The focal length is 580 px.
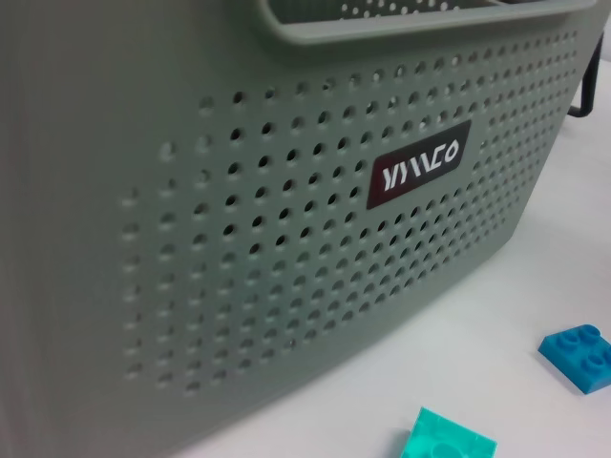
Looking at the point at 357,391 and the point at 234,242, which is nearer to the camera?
the point at 234,242

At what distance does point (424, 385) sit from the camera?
0.878ft

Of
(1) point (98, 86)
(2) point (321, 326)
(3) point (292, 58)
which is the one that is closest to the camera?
(1) point (98, 86)

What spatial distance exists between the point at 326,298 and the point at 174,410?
68mm

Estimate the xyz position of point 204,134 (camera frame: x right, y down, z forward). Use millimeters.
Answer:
(-24, -25, 148)

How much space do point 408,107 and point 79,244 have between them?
11.5 centimetres

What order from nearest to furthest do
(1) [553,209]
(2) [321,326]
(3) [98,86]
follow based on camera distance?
(3) [98,86] < (2) [321,326] < (1) [553,209]

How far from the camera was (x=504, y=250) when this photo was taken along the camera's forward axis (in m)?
0.376

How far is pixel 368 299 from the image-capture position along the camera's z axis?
0.246 m

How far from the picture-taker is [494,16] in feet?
0.626

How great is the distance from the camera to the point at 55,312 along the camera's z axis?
14.8 cm

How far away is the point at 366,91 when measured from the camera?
17.8 centimetres

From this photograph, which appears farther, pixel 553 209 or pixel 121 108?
pixel 553 209

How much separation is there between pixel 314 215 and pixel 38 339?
90mm

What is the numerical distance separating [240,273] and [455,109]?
0.338 feet

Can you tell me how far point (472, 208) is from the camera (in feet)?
0.911

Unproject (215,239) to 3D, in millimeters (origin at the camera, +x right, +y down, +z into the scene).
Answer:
(-25, 2, 170)

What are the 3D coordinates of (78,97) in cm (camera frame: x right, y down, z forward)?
(-4.6, -2.8, 12.2)

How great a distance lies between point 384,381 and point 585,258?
19.4 centimetres

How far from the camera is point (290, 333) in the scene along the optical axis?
0.721 feet

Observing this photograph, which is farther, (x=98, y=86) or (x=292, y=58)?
(x=292, y=58)

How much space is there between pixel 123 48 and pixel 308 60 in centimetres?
5.1

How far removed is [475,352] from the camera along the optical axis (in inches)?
11.46
